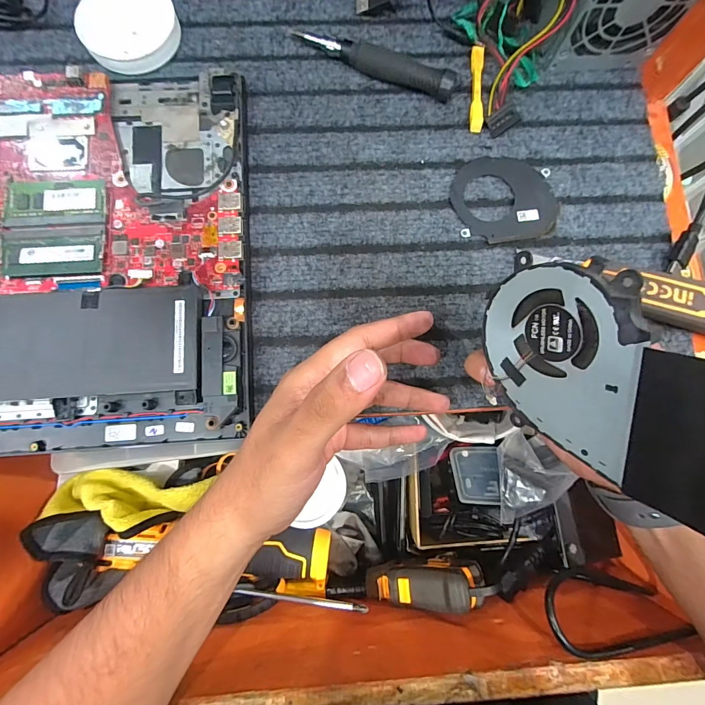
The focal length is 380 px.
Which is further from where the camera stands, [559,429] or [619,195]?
[619,195]

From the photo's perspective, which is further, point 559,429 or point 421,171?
point 421,171

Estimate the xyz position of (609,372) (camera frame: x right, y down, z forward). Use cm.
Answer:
(10.3, 0.8, 15.2)

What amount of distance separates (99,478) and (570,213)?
480mm

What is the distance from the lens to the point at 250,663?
282 millimetres

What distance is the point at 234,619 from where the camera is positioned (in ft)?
1.11

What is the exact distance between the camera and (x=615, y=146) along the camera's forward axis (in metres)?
0.32

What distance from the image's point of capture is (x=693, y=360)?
126 mm

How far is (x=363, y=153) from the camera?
0.31 m

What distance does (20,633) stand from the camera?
1.091ft

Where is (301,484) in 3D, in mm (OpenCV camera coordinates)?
(-24, 61, 178)

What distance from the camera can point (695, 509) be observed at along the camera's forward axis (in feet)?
0.45

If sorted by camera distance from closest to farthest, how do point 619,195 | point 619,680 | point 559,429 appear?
point 559,429 → point 619,680 → point 619,195

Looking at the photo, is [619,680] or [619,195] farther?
[619,195]

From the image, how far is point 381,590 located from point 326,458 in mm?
179

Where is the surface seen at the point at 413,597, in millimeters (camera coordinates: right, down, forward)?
(52, 211, 328)

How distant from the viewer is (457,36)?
0.32 metres

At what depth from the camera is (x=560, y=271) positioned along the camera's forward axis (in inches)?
6.26

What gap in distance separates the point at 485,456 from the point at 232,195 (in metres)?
0.33

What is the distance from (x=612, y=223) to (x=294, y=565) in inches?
15.84

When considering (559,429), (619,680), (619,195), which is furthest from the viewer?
(619,195)

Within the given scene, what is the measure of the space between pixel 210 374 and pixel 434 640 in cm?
26.4

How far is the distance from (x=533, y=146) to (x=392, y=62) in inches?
5.24
